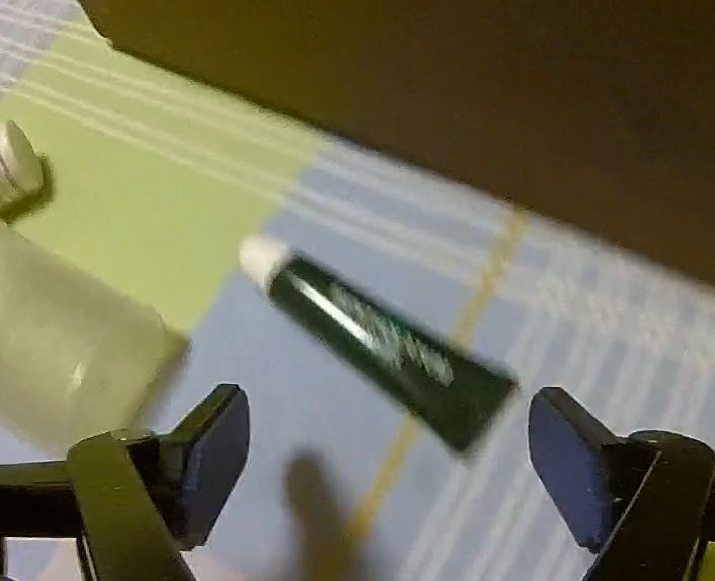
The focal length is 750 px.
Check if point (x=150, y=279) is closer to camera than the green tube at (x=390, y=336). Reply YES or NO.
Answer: NO
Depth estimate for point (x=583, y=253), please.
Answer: It's roughly 20.3 centimetres from the lens.
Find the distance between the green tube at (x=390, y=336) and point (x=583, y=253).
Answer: Roughly 5.9 centimetres in a straight line.
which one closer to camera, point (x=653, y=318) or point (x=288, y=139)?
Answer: Looks like point (x=653, y=318).
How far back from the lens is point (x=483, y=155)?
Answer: It's roughly 19.8 centimetres from the lens.
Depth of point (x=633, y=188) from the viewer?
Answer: 17.0 centimetres or so.
